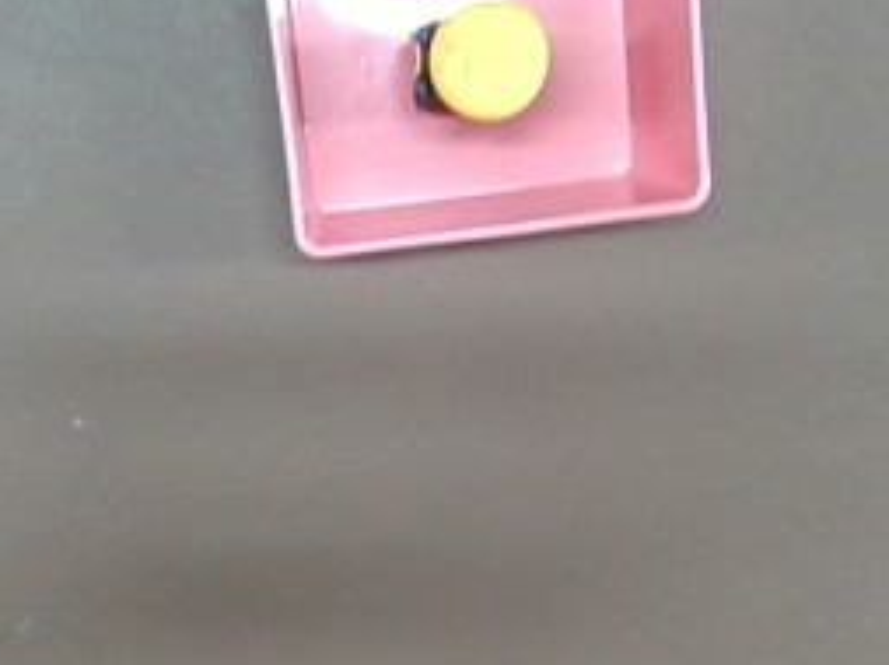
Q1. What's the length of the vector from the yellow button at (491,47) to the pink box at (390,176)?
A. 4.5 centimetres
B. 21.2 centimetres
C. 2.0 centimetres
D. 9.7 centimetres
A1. D.

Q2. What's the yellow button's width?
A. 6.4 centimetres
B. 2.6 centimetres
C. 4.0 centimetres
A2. C.

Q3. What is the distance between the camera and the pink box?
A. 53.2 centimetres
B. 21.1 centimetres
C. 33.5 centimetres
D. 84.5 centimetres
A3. A.

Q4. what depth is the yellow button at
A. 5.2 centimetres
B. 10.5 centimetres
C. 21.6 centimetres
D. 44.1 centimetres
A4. D.

